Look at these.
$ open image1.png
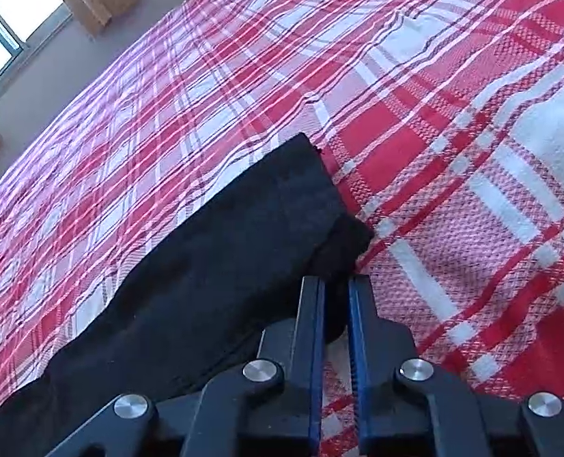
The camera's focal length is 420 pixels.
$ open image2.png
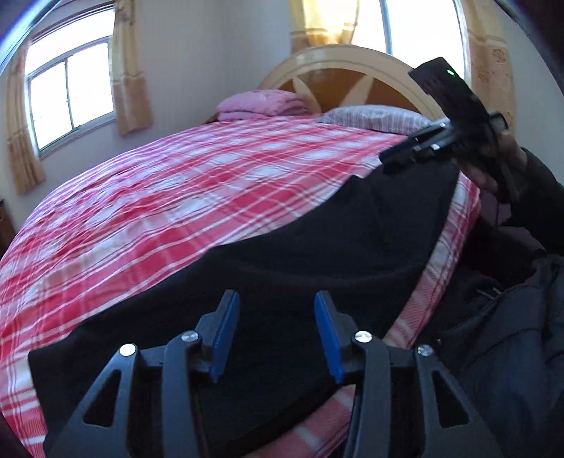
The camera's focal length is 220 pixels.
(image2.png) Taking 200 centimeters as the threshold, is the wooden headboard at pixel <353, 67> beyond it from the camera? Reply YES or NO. NO
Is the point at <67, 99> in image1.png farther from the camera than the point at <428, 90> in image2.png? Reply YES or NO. YES
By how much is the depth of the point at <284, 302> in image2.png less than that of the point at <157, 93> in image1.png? 50.8 centimeters
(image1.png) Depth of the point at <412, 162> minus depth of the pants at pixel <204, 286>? -2.8 centimeters
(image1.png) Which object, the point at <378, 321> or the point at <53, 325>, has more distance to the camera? the point at <53, 325>
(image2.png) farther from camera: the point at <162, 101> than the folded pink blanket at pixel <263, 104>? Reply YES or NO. YES
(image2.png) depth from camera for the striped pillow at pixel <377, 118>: 78.3 centimeters
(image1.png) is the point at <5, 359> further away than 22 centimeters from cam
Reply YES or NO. YES
